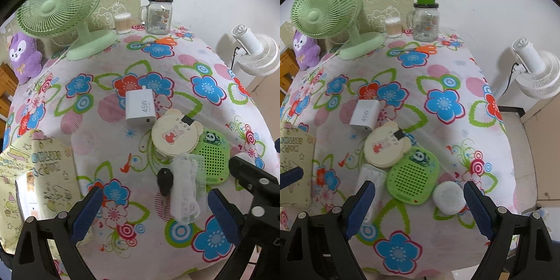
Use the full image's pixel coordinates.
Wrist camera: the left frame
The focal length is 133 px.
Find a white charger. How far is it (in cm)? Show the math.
Pixel: (140, 108)
Endpoints: (125, 107), (154, 104)
Size in pixels = sqrt((154 - 125)^2 + (107 - 104)^2) = 29 px
Physical size ≈ 4.6 cm
Distance = focal length * physical size / size in pixels = 133 * 4.6 / 29 = 21.1 cm
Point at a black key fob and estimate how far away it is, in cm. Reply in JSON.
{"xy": [165, 180], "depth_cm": 17.7}
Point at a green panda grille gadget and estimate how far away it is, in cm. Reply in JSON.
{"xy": [215, 159], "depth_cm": 19.7}
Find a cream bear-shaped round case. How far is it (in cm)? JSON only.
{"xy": [174, 137], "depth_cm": 19.8}
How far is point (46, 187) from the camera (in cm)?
10.2
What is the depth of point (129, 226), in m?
0.173
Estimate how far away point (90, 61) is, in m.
0.262
